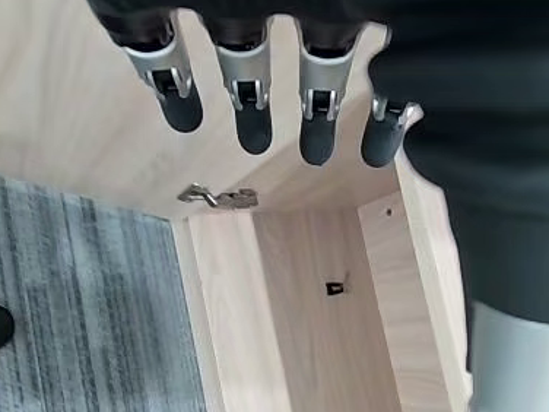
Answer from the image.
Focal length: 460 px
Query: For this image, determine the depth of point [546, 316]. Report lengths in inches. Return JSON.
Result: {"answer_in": 2.7}
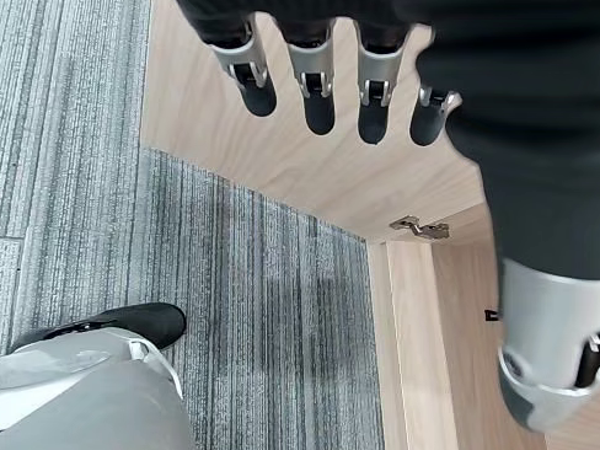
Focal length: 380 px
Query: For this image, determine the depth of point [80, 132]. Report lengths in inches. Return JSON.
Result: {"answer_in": 23.2}
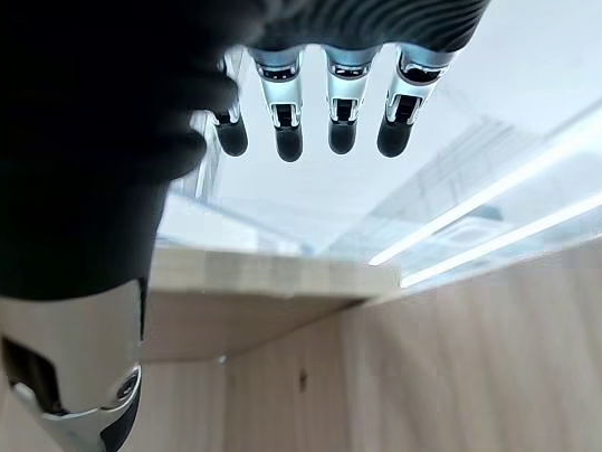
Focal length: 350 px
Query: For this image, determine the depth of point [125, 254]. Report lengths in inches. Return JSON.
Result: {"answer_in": 2.2}
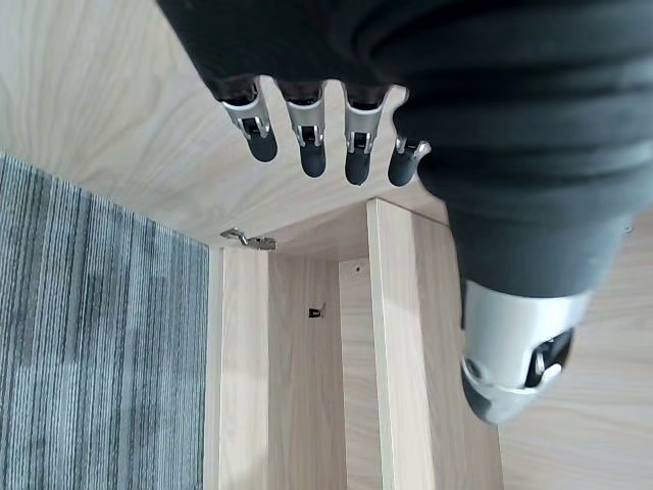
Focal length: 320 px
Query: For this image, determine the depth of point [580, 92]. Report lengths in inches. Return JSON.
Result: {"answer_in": 1.8}
